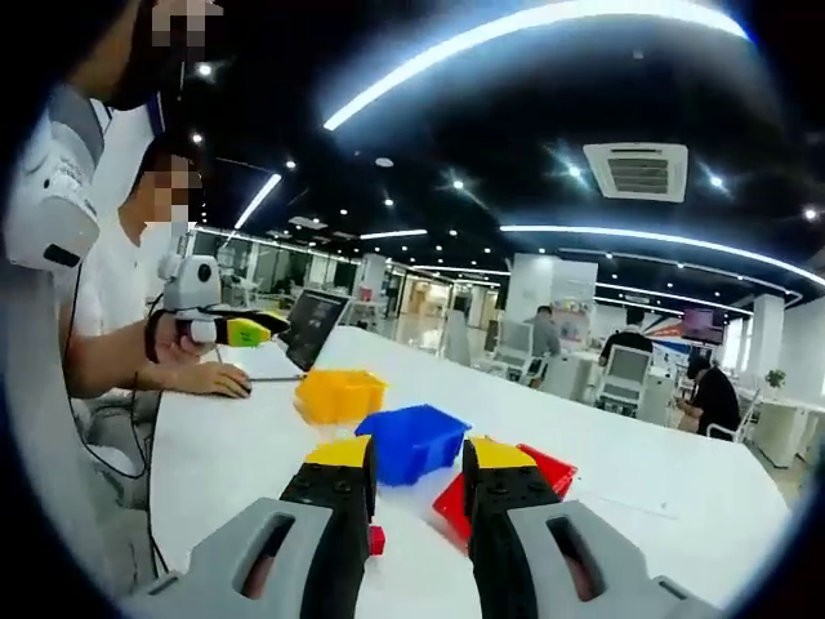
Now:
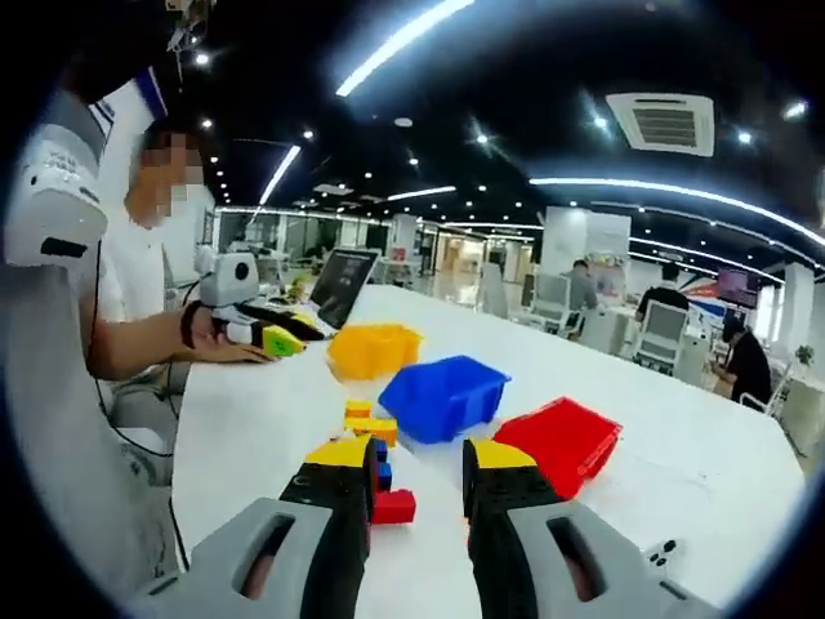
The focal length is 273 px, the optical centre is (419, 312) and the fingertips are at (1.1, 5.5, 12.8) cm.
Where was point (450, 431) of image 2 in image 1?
[412, 475]
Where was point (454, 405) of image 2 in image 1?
[416, 452]
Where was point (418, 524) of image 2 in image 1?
[389, 556]
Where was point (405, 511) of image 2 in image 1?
[375, 544]
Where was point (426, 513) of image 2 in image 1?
[395, 547]
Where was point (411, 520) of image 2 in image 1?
[381, 553]
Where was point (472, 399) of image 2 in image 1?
[433, 447]
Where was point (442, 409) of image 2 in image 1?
[406, 455]
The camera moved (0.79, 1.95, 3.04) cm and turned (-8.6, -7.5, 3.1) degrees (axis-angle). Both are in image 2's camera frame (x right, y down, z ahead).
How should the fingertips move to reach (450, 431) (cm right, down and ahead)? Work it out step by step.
Match in image 1: (412, 475)
Lens distortion: too large to triangulate
Depth by eye ≈ 34.9 cm
Right of the camera ≈ 4.3 cm
Down from the camera ≈ 16.4 cm
From the fingertips = (right, down, depth) - fingertips = (4.3, 16.4, 34.9) - (1.1, 5.5, 12.8) = (3.2, 10.9, 22.1) cm
Is that point where the fingertips would close? no
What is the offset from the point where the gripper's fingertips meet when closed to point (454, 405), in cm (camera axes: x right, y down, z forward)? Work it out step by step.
Match in image 1: (416, 452)
Lens distortion: small
Without the rotation = (416, 452) rotated by (8.6, 7.5, -3.1) degrees = (457, 404)
Shift in x = 457 - 454 = 3 px, too small to triangulate
Depth by eye ≈ 33.7 cm
Right of the camera ≈ 4.6 cm
Down from the camera ≈ 12.1 cm
From the fingertips = (right, down, depth) - fingertips = (4.6, 12.1, 33.7) - (1.1, 5.5, 12.8) = (3.5, 6.6, 20.9) cm
Is that point where the fingertips would close? no
